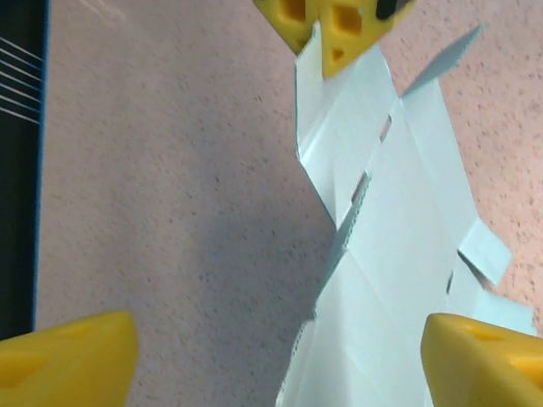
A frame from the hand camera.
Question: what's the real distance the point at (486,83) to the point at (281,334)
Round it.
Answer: 0.30 m

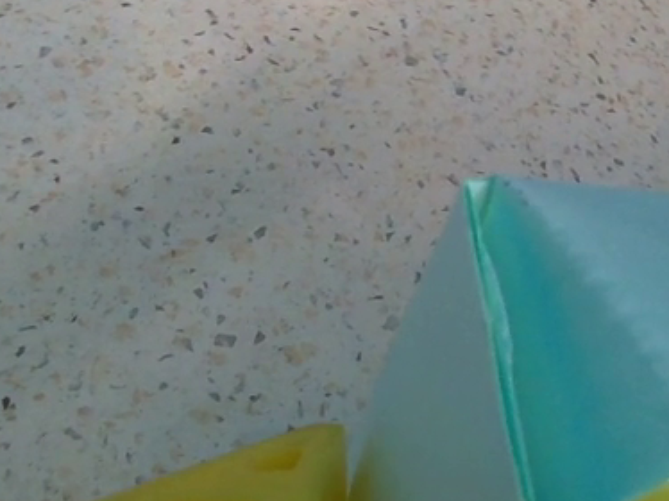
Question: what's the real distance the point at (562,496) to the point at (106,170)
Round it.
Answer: 0.14 m

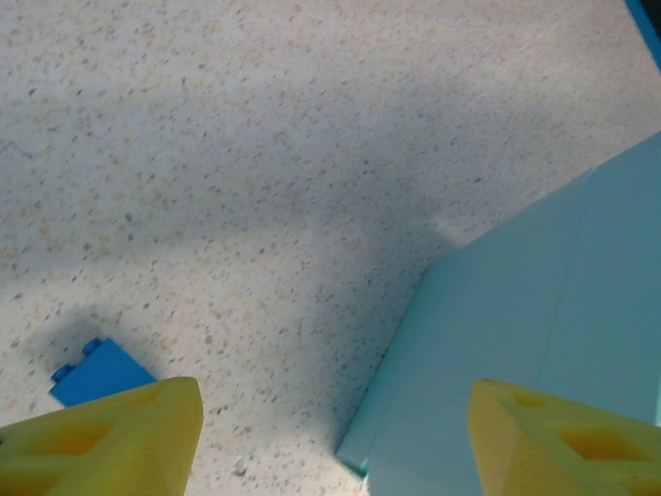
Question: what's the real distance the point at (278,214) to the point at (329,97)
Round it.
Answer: 0.11 m

